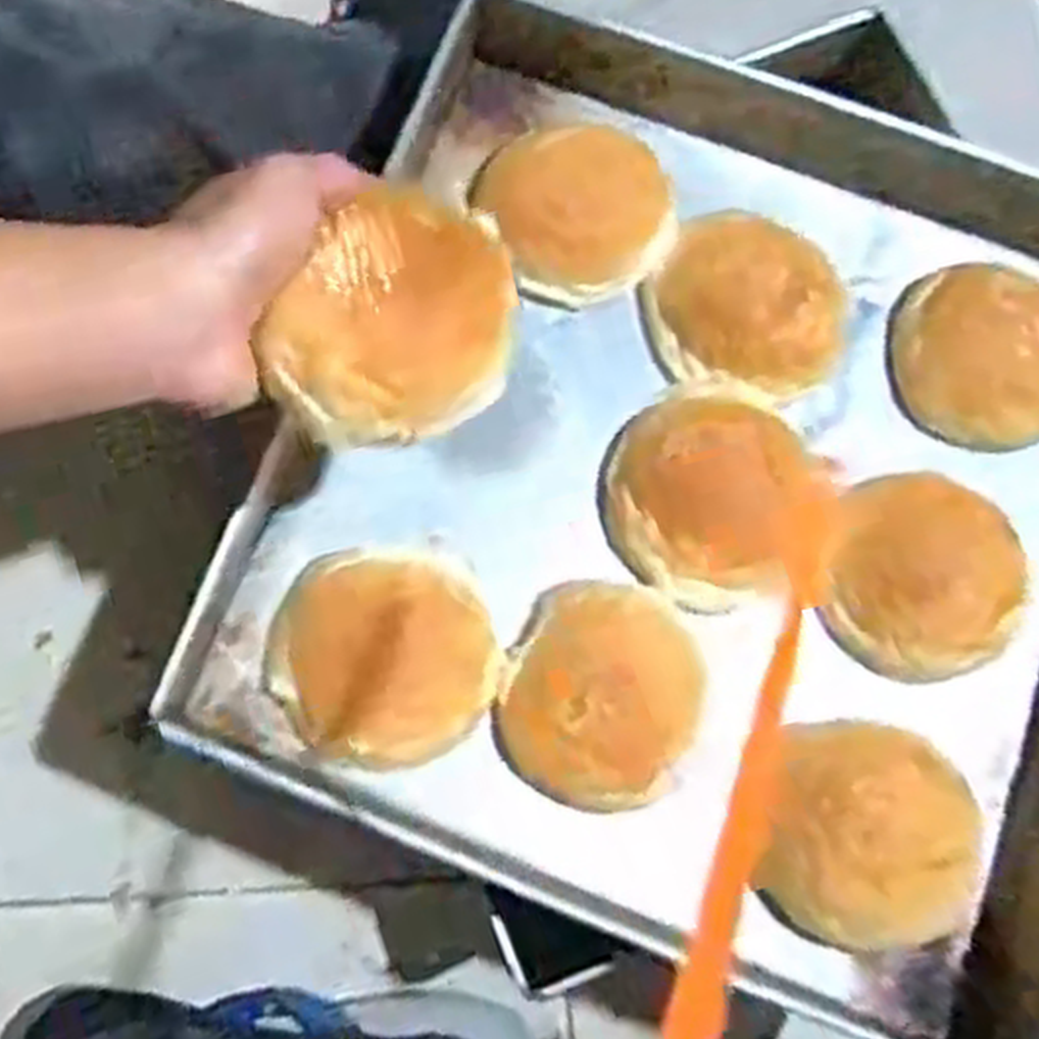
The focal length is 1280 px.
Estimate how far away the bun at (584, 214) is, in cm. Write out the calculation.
Opposite edges: (468, 202), (674, 202)
True size ≈ 10.9 cm
Size in the image = 674 - 468 = 206 px
Distance = focal length · true size / size in the image = 1280 · 10.9 / 206 = 67.7 cm
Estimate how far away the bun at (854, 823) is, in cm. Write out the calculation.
Opposite edges: (867, 721), (867, 955)
True size ≈ 10.7 cm
Size in the image = 955 - 721 = 234 px
Distance = focal length · true size / size in the image = 1280 · 10.7 / 234 = 58.5 cm
